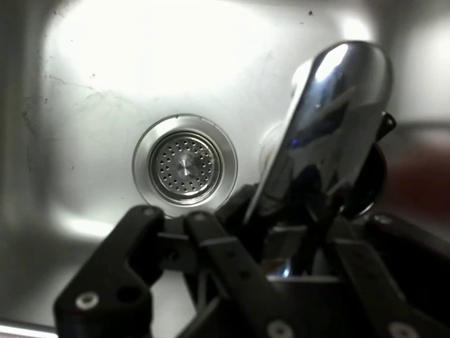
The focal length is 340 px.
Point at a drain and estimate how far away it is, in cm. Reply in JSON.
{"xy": [184, 163], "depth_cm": 39.2}
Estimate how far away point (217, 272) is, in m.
0.094
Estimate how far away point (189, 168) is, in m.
0.392
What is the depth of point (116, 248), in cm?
10.5
